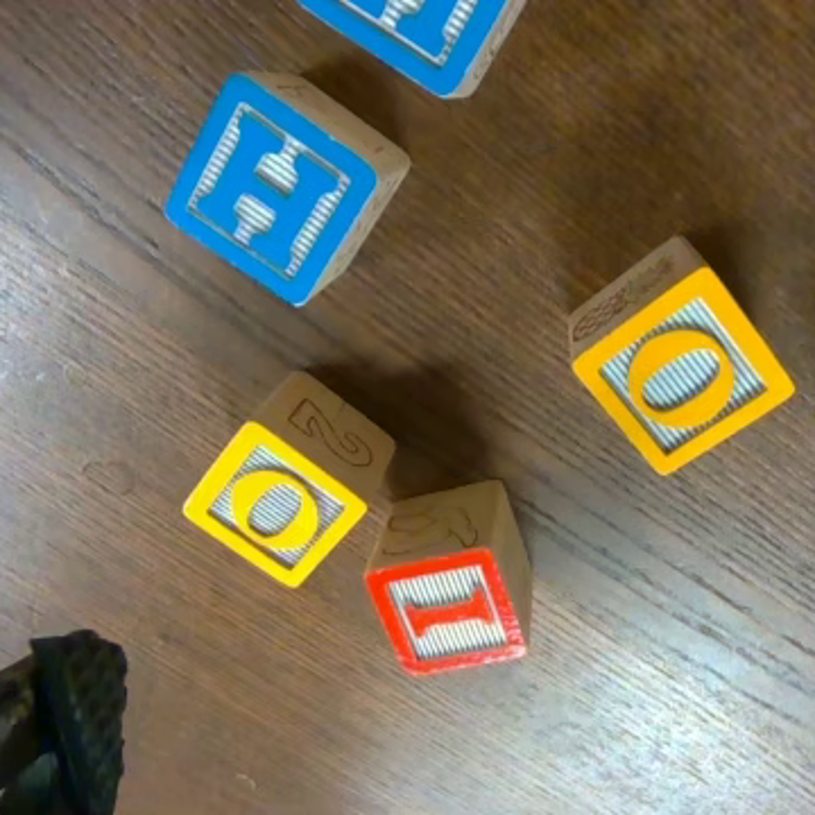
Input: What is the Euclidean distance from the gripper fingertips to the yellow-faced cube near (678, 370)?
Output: 0.066 m in a straight line.
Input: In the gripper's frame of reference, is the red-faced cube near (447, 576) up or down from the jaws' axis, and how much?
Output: The gripper should go 0.029 m down.
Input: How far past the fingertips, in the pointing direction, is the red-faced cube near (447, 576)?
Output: I'd say 0.054 m.
